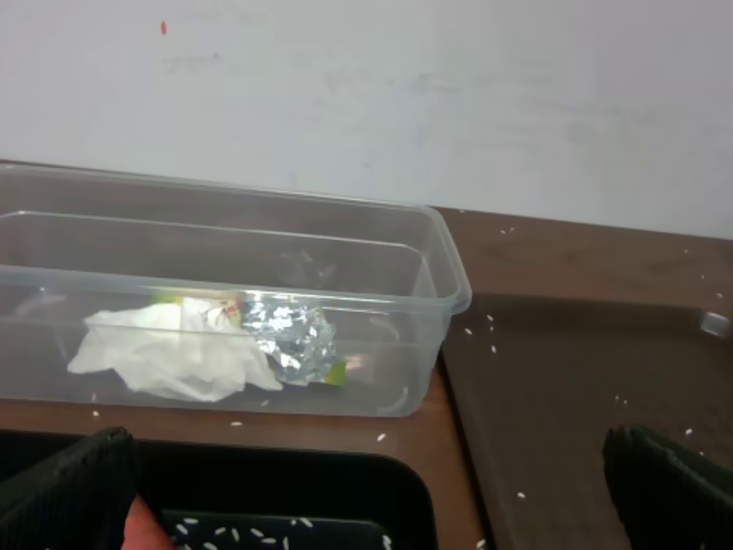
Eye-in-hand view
Q1. Pixel (x=77, y=67) vs the crumpled tissue @ (x=165, y=355): is the first one farther from the camera?
A1. yep

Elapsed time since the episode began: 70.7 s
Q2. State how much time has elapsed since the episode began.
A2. 70.7 seconds have elapsed since the episode began.

Q3. Determine whether pixel (x=95, y=90) is positioned farther from the camera than pixel (x=49, y=327).
A3. yep

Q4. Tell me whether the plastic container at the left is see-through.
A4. Yes, the plastic container is see-through.

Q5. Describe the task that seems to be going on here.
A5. The robot seems to be clearing up a messy table, with rubbish being collected in a plastic container.

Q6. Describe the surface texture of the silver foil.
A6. crinkled and shiny

